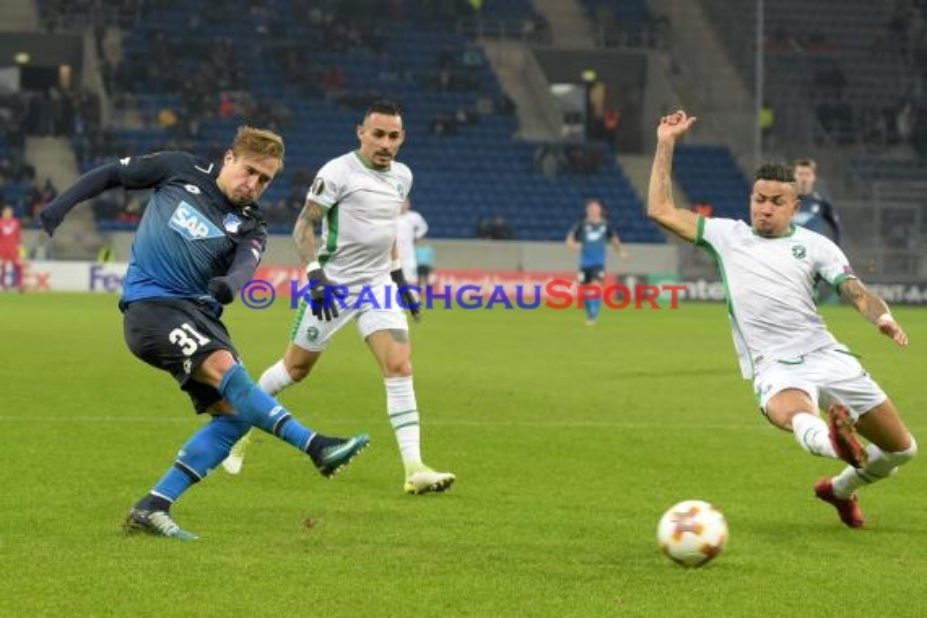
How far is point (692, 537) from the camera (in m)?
14.562
